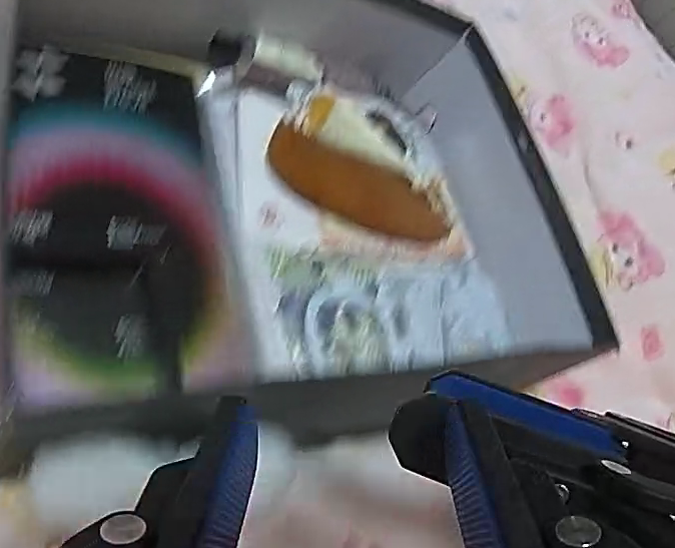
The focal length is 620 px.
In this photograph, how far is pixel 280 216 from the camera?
30.0 centimetres

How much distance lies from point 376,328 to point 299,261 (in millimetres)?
48

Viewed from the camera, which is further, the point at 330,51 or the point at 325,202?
the point at 330,51

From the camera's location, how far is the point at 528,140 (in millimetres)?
359

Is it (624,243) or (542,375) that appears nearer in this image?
(542,375)

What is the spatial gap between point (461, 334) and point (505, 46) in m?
0.397

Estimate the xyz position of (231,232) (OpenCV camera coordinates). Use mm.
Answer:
(-48, -19, 278)

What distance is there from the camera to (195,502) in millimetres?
84

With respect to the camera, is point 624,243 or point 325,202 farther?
point 624,243

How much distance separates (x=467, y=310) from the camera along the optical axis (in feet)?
1.111

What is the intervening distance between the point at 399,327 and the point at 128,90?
17.5 cm

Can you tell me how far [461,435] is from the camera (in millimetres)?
107

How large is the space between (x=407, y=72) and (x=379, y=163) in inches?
4.37

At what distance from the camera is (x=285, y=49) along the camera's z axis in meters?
0.357

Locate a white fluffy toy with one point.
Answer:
(91, 479)

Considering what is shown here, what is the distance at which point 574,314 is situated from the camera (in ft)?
1.082

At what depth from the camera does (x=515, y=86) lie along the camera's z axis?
1.896 ft

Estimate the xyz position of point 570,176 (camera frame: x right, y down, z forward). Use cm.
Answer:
(22.2, -9.2, 55.4)
